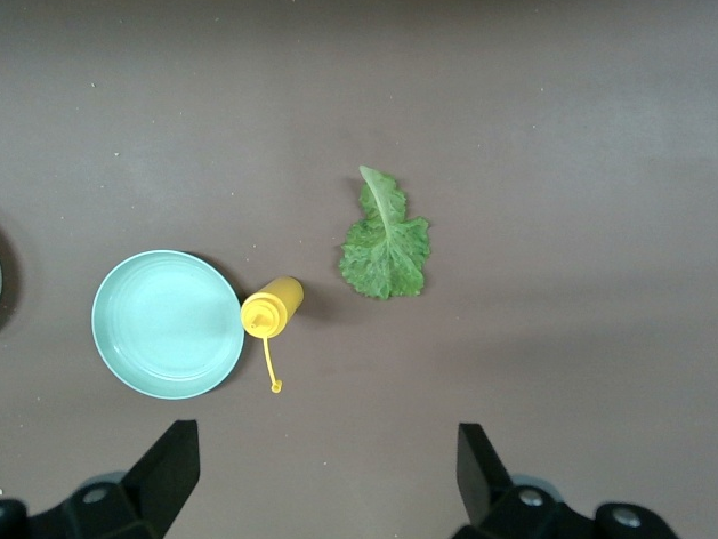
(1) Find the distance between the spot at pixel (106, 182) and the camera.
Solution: 57.1 centimetres
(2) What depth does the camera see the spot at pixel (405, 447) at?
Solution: 61.2 centimetres
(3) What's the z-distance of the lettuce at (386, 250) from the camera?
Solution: 56.0 centimetres
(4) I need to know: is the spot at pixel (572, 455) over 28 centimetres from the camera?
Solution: yes
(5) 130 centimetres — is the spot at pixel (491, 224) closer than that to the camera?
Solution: yes
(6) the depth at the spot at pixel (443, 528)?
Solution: 62.8 centimetres
